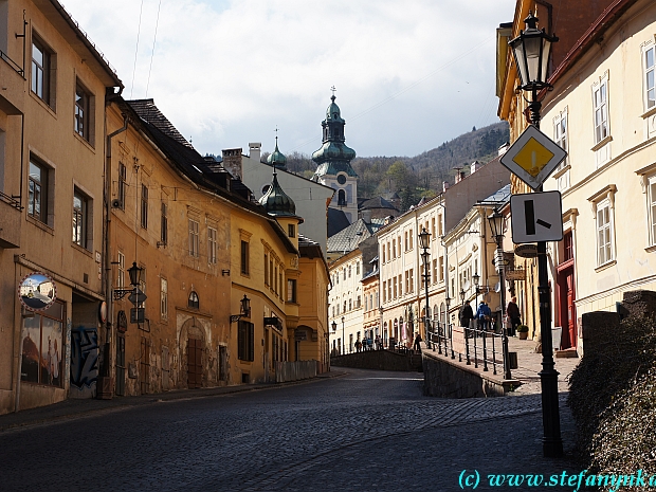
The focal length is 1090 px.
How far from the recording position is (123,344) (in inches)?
1235

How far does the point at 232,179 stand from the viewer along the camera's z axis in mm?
51739

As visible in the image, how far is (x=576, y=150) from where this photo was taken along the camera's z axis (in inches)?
1328

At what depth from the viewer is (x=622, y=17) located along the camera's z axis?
1126 inches

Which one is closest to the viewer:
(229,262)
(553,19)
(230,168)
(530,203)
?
(530,203)

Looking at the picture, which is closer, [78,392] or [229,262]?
[78,392]

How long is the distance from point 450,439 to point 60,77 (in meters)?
16.7

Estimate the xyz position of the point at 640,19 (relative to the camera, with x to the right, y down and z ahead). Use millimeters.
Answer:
(8015, -5805, 27939)

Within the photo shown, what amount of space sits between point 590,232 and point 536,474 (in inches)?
895

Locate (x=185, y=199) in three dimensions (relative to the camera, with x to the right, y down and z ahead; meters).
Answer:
(-5.23, -1.71, 39.89)

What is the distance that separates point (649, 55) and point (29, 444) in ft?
62.5

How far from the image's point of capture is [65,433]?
1685cm

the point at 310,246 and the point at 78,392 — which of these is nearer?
the point at 78,392

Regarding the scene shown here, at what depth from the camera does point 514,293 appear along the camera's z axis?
168 ft

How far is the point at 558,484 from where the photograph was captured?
1003cm

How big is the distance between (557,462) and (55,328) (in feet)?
57.7

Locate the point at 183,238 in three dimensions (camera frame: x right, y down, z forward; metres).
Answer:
(-5.28, -0.27, 39.70)

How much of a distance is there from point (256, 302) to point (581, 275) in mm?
19424

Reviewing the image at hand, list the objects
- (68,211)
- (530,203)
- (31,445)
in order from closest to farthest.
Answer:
(530,203) → (31,445) → (68,211)

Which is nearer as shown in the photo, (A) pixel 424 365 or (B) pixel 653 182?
(B) pixel 653 182

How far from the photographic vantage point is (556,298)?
37578 mm

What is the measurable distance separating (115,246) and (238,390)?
7085 millimetres

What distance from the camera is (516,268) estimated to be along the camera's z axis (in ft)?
161
